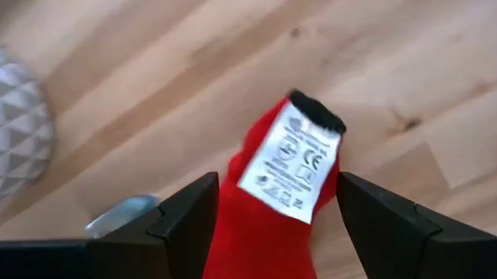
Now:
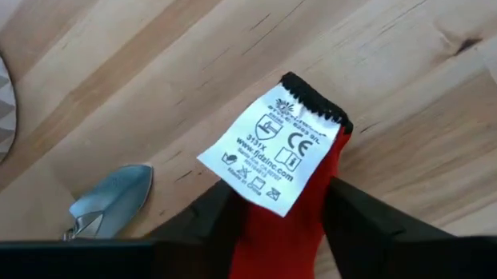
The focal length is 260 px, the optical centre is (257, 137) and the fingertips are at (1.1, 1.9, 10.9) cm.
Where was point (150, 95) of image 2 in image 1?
[161, 141]
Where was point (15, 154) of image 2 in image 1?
[45, 178]
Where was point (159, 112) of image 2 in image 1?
[168, 154]
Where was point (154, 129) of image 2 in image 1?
[163, 168]
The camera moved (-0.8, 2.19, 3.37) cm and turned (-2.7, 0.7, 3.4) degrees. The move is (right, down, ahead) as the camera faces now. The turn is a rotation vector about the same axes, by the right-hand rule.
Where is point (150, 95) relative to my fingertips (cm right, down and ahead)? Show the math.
In image 1: (161, 141)
Lens distortion: small
With the camera's turn undone = (161, 141) rotated by (2.7, -0.7, -3.4) degrees = (157, 135)
Shift in y = 135 - 95 = 40 px
Pixels from centre = 135 - 137 = -2 px
Depth = (focal length × move down - pixels from centre × move ahead) / shift = (260 × 2.19 - (-2) × 3.37) / 40 = (569.4 - (-6.74)) / 40 = 576.14 / 40 = 14.4 cm
Right of the camera = (x - centre x) × depth / focal length = (150 - 257) × 14.4 / 260 = -5.9 cm
Down from the camera = (y - centre y) × depth / focal length = (95 - 137) × 14.4 / 260 = -2.3 cm
Offset = (right, down, depth) - fingertips = (-5.9, -2.3, 14.4) - (1.1, 1.9, 10.9) = (-7.0, -4.2, 3.5) cm
If I closed now, would that point be between the fingertips? no
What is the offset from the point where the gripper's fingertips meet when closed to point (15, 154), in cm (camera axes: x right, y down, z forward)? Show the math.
In image 1: (45, 178)
Lens distortion: small
With the camera's turn undone = (45, 178) rotated by (2.7, -0.7, -3.4) degrees = (44, 178)
Shift in x = 44 - 15 = 29 px
Pixels from centre = 44 - 257 = -213 px
Depth = (focal length × move right - pixels from centre × move ahead) / shift = (260 × (-0.8) - (-213) × 3.37) / 29 = (-208 - (-717.81)) / 29 = 509.81 / 29 = 17.6 cm
Right of the camera ≈ -16.6 cm
Down from the camera ≈ 1.2 cm
Offset = (right, down, depth) - fingertips = (-16.6, 1.2, 17.6) - (1.1, 1.9, 10.9) = (-17.7, -0.7, 6.7) cm
If I closed now, would that point be between the fingertips? no
